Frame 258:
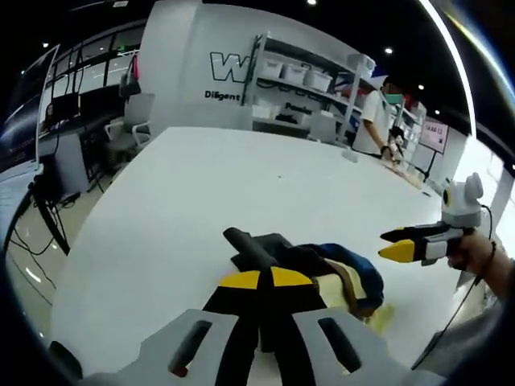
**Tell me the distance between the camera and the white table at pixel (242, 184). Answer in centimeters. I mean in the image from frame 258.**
43.5 centimetres

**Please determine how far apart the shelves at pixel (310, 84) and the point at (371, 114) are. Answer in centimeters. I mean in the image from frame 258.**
104.2 centimetres

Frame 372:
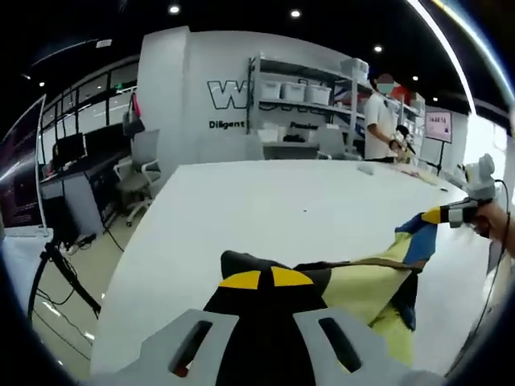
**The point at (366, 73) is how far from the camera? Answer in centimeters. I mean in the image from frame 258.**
186.2 centimetres

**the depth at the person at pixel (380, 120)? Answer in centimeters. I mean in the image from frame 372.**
116.1 centimetres

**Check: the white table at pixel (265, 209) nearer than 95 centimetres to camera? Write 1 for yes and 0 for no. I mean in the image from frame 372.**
1

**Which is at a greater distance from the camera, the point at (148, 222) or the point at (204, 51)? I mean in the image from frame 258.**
the point at (204, 51)

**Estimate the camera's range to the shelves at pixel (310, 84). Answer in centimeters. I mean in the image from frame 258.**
183.8 centimetres

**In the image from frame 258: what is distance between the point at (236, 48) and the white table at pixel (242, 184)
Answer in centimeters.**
255.9 centimetres

